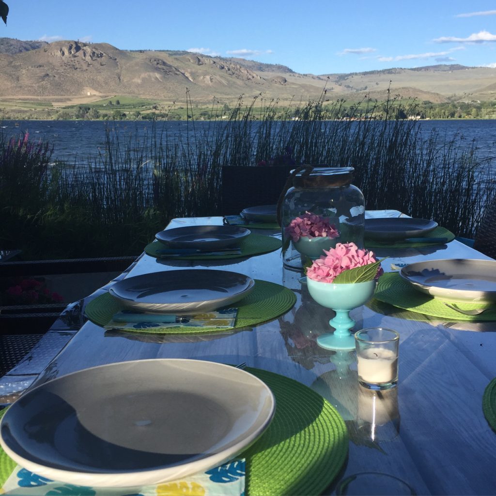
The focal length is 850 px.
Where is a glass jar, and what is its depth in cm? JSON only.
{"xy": [325, 205], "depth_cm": 180.1}
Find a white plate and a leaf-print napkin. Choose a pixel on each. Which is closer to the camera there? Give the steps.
White plate: pixel (182, 290), depth ≈ 175.4 cm
Leaf-print napkin: pixel (171, 320), depth ≈ 154.6 cm
Compare the depths: 154.6 < 175.4
Answer: leaf-print napkin
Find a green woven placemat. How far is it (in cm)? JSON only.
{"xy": [247, 309], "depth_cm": 160.7}
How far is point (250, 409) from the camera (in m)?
1.162
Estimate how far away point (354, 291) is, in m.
1.395
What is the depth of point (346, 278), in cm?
138.7
